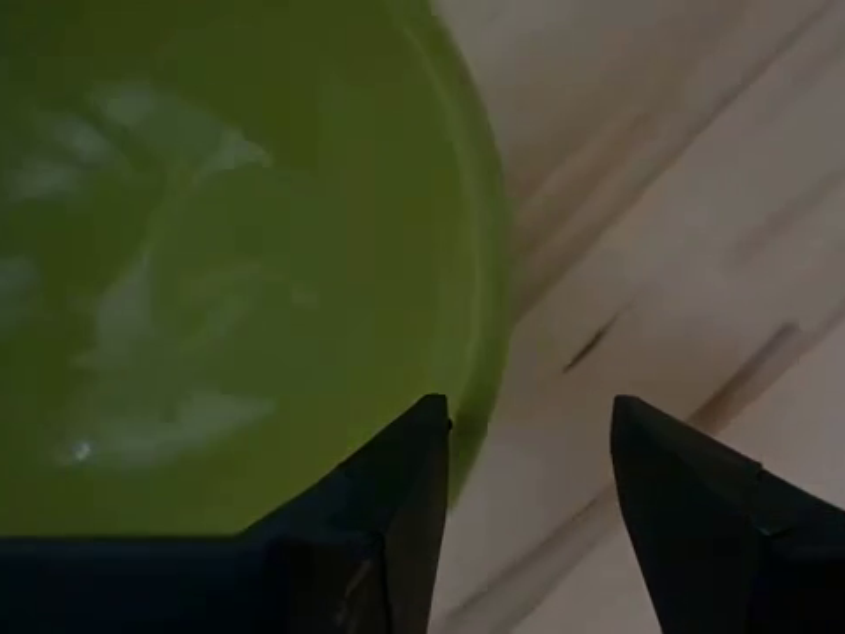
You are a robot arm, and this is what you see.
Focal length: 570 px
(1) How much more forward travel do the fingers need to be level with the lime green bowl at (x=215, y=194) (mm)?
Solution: ~81 mm.
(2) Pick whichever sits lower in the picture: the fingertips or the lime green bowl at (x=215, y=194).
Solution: The fingertips.
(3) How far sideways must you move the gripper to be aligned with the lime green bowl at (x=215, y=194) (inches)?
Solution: 3.8 in to the left.
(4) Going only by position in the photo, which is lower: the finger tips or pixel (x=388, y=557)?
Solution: Pixel (x=388, y=557).
